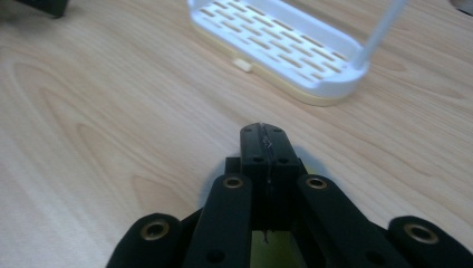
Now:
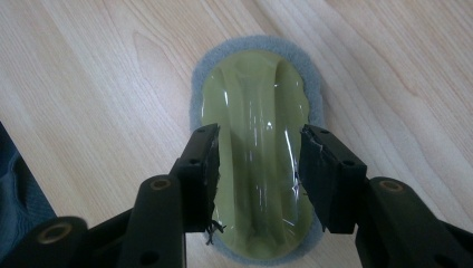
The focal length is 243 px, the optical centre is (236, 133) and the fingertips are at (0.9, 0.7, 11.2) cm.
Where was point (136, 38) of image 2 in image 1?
[136, 183]
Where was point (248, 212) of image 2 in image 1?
out of view
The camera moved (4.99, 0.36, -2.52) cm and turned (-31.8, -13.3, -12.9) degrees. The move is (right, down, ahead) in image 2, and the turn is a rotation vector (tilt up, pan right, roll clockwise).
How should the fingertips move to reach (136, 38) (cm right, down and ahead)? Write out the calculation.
In image 1: (136, 183)
Lens distortion: small
Corrected for the turn = (136, 183) rotated by (31.8, 13.3, 12.9) degrees = (201, 28)
Shift in x = 201 - 136 = 65 px
Pixels from centre = 201 - 236 = -35 px
Depth = (focal length × move right - pixels from centre × move ahead) / shift = (243 × 4.99 - (-35) × (-2.52)) / 65 = (1212.57 - 88.2) / 65 = 1124.37 / 65 = 17.3 cm
Right of the camera = (x - centre x) × depth / focal length = (136 - 236) × 17.3 / 243 = -7.1 cm
Down from the camera = (y - centre y) × depth / focal length = (38 - 133) × 17.3 / 243 = -6.8 cm
From the fingertips = (right, down, depth) - fingertips = (-7.1, -6.8, 17.3) - (0.9, 0.7, 11.2) = (-8.0, -7.5, 6.1) cm
Between the fingers? no
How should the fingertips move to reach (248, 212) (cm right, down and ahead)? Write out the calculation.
In image 1: out of view, so can't triangulate
Depth ≈ 12.3 cm
Right of the camera = (x - centre x) × depth / focal length = (248 - 236) × 12.3 / 243 = 0.6 cm
Down from the camera = (y - centre y) × depth / focal length = (212 - 133) × 12.3 / 243 = 4.0 cm
From the fingertips = (right, down, depth) - fingertips = (0.6, 4.0, 12.3) - (0.9, 0.7, 11.2) = (-0.3, 3.3, 1.1) cm
Between the fingers? no
